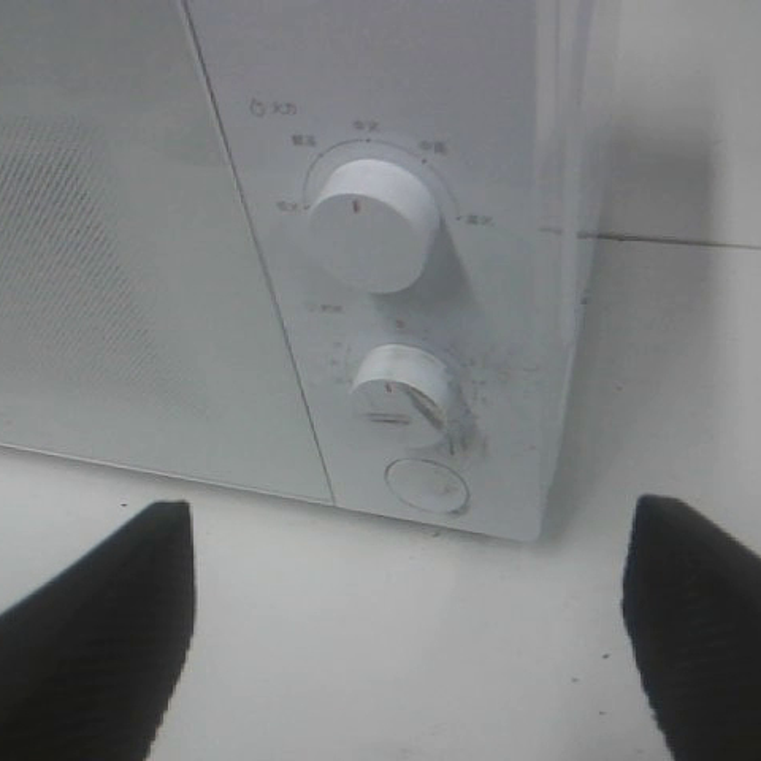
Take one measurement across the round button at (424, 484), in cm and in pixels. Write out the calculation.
Physical span ≈ 3.5 cm
Edges: (386, 475), (468, 496)
Span in pixels = sqrt((468 - 386)^2 + (496 - 475)^2) = 85 px
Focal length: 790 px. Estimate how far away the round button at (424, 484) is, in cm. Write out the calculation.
Distance = focal length * physical span / span in pixels = 790 * 3.5 / 85 = 32.5 cm
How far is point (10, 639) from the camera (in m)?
0.079
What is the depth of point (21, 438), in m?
0.405
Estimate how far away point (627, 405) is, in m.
0.412
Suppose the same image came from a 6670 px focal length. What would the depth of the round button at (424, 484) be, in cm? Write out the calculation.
Distance = focal length * physical span / span in pixels = 6670 * 3.5 / 85 = 274.6 cm
